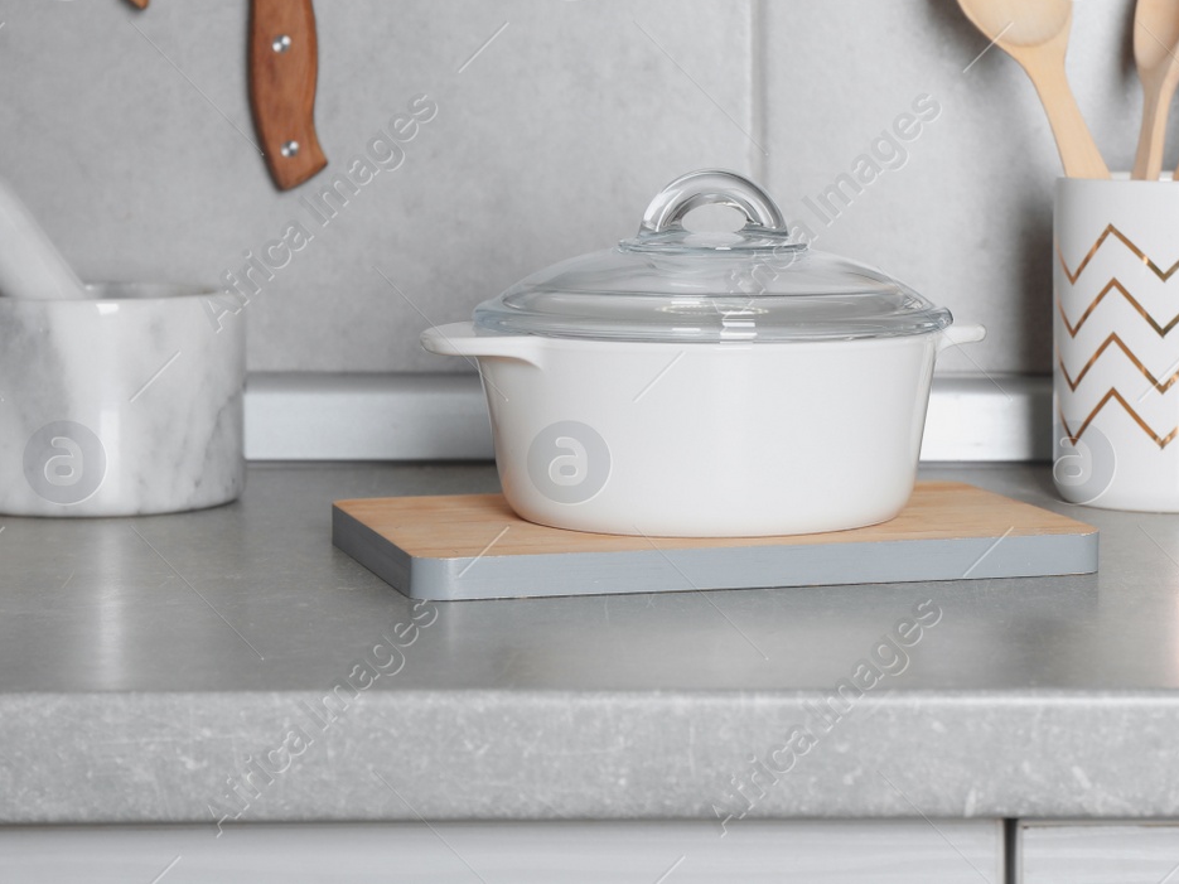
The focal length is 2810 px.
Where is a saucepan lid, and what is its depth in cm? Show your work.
Pixel: (711, 284)
Edges: (474, 312), (946, 312)
Size in the image = 946 - 474 = 472 px
Actual size ≈ 20.9 cm
Depth = focal length · actual size / size in the image = 2810 · 20.9 / 472 = 124.4 cm
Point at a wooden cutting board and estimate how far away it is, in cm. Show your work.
Pixel: (653, 568)
Edges: (333, 544), (1095, 544)
Size in the image = 1095 - 333 = 762 px
Actual size ≈ 33.1 cm
Depth = focal length · actual size / size in the image = 2810 · 33.1 / 762 = 122.1 cm
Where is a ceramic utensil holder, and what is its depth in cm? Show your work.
Pixel: (1174, 344)
Edges: (1170, 178), (1174, 510)
Size in the image = √((1174 - 1170)² + (510 - 178)²) = 332 px
Actual size ≈ 16.3 cm
Depth = focal length · actual size / size in the image = 2810 · 16.3 / 332 = 138.0 cm
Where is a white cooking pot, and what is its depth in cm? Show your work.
Pixel: (706, 380)
Edges: (424, 344), (980, 336)
Size in the image = √((980 - 424)² + (344 - 336)²) = 556 px
Actual size ≈ 24.2 cm
Depth = focal length · actual size / size in the image = 2810 · 24.2 / 556 = 122.3 cm
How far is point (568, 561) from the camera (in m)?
1.190
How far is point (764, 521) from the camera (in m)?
1.216
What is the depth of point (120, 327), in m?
1.356
